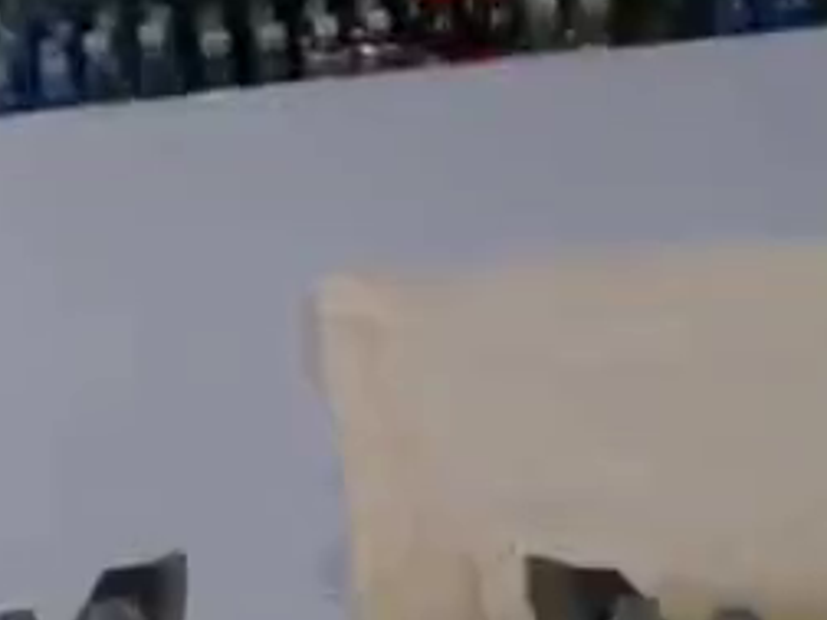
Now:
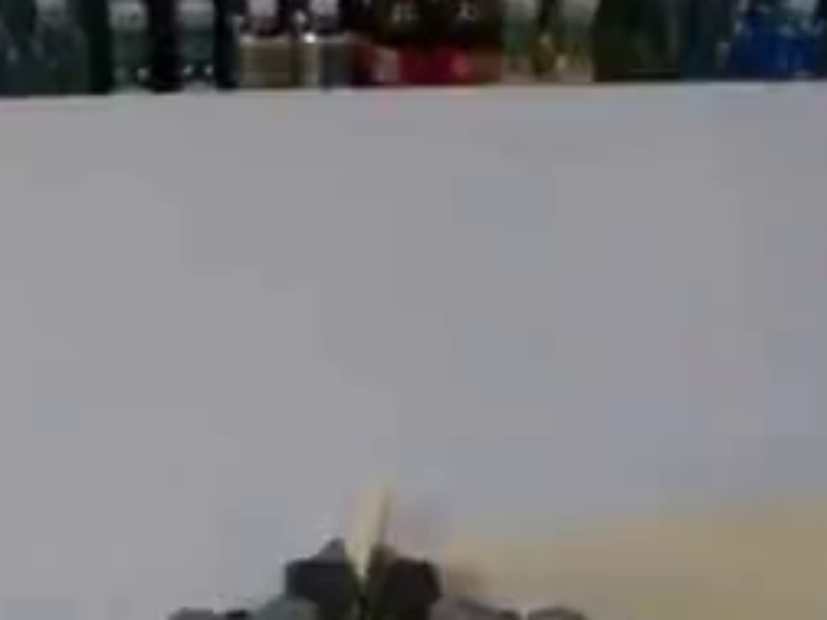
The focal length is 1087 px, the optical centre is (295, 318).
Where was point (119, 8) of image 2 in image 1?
[208, 38]
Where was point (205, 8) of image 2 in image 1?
[278, 32]
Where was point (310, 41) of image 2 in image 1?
[367, 52]
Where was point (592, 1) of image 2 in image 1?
out of view
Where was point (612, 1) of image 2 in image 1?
out of view
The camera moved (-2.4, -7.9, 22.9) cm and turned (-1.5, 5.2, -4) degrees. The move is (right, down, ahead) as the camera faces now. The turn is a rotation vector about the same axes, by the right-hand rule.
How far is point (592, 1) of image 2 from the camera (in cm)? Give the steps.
In image 1: out of view, so can't triangulate
Estimated depth ≈ 120.7 cm
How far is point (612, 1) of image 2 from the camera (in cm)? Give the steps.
In image 1: out of view, so can't triangulate
Estimated depth ≈ 124.2 cm
